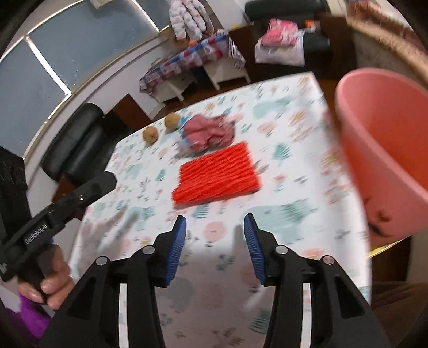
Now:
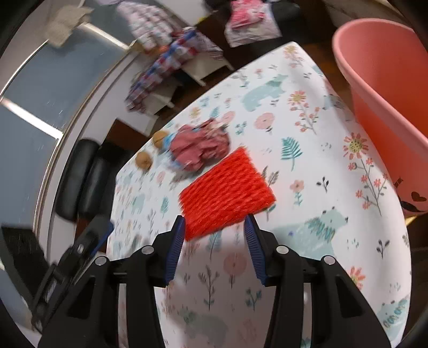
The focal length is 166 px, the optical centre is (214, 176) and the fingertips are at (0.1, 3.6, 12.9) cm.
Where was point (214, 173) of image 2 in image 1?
[216, 156]
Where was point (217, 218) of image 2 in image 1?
[209, 190]
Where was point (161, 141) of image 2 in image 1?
[173, 121]
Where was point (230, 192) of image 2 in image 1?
[226, 172]
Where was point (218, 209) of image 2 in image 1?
[213, 182]
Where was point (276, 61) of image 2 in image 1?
[290, 85]
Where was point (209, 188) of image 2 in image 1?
[209, 166]
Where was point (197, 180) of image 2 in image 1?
[199, 158]
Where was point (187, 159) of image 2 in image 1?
[195, 139]
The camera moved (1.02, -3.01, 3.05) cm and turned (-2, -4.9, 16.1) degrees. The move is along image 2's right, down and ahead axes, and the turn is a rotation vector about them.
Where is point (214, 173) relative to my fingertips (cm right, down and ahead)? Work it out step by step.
Same point in image 1: (216, 156)
Lens distortion: small
With the camera's turn undone = (216, 156) rotated by (2, 4.9, -16.1) degrees = (224, 148)
Parallax in y = 148 - 173 = -25 px
Pixels from centre = 148 - 176 = -28 px
Depth = (focal length × move down - pixels from centre × move ahead) / parallax = (166 × (-3.01) - (-28) × 3.05) / (-25) = (-499.66 - (-85.4)) / (-25) = -414.26 / (-25) = 16.6 cm
Right of the camera = (x - centre x) × depth / focal length = (214 - 214) × 16.6 / 166 = 0.0 cm
Down from the camera = (y - centre y) × depth / focal length = (173 - 176) × 16.6 / 166 = -0.3 cm
Offset = (right, down, depth) - fingertips = (0.0, -0.3, 16.6) - (0.1, 3.6, 12.9) = (-0.1, -3.9, 3.7) cm
Is that point where the fingertips would close? no
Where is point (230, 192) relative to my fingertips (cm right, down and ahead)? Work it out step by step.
Same point in image 1: (226, 172)
Lens distortion: small
With the camera's turn undone = (226, 172) rotated by (2, 4.9, -16.1) degrees = (238, 161)
Parallax in y = 161 - 192 = -31 px
Pixels from centre = 161 - 176 = -15 px
Depth = (focal length × move down - pixels from centre × move ahead) / parallax = (166 × (-3.01) - (-15) × 3.05) / (-31) = (-499.66 - (-45.75)) / (-31) = -453.91 / (-31) = 14.6 cm
Right of the camera = (x - centre x) × depth / focal length = (230 - 214) × 14.6 / 166 = 1.4 cm
Down from the camera = (y - centre y) × depth / focal length = (192 - 176) × 14.6 / 166 = 1.4 cm
Offset = (right, down, depth) - fingertips = (1.4, 1.4, 14.6) - (0.1, 3.6, 12.9) = (1.3, -2.2, 1.7) cm
Is that point where the fingertips would close? no
